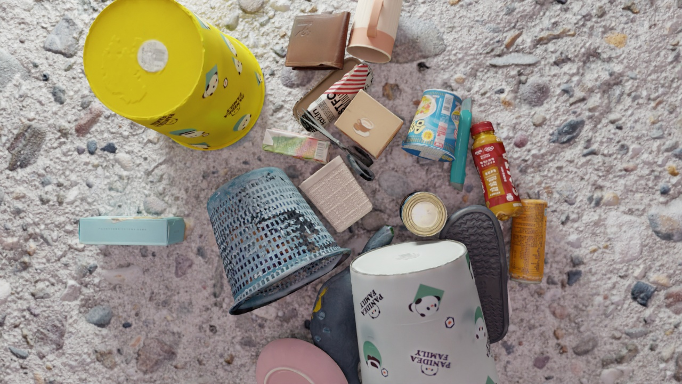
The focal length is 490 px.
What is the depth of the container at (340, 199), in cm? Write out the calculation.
Edge pixels: (318, 170), (356, 221)
Real size ≈ 11.5 cm
Size in pixels = √((356 − 318)² + (221 − 170)²) = 64 px
Depth = focal length × real size ÷ size in pixels = 490 × 11.5 ÷ 64 = 88.0 cm
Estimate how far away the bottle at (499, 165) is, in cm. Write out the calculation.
Edge pixels: (478, 122), (508, 219)
Real size ≈ 17.8 cm
Size in pixels = √((508 − 478)² + (219 − 122)²) = 102 px
Depth = focal length × real size ÷ size in pixels = 490 × 17.8 ÷ 102 = 85.5 cm
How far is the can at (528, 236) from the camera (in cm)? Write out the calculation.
Edge pixels: (529, 199), (526, 282)
Real size ≈ 14.8 cm
Size in pixels = √((529 − 526)² + (282 − 199)²) = 83 px
Depth = focal length × real size ÷ size in pixels = 490 × 14.8 ÷ 83 = 87.4 cm
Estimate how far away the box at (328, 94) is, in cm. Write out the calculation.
Edge pixels: (301, 125), (368, 65)
Real size ≈ 16.5 cm
Size in pixels = √((368 − 301)² + (125 − 65)²) = 90 px
Depth = focal length × real size ÷ size in pixels = 490 × 16.5 ÷ 90 = 89.8 cm
